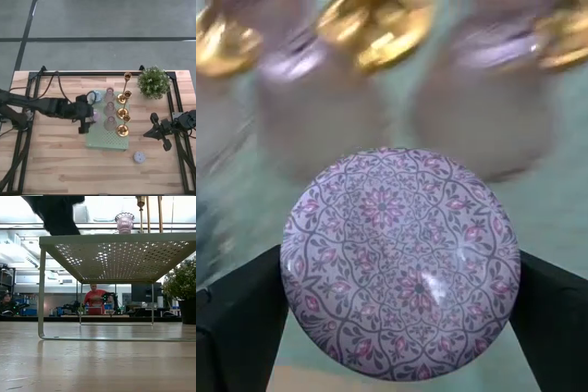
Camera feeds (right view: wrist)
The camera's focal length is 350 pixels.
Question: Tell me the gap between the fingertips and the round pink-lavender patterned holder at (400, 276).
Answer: The gap is 2.8 centimeters.

